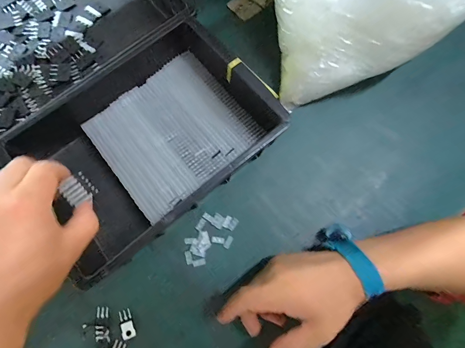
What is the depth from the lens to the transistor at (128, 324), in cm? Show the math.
Edges: (122, 310), (130, 339)
True size across the view: about 3.7 cm
Size in the image = sqrt((130 - 122)^2 + (339 - 310)^2) = 30 px
Focal length: about 290 px
Distance = focal length * true size / size in the image = 290 * 3.7 / 30 = 35.8 cm
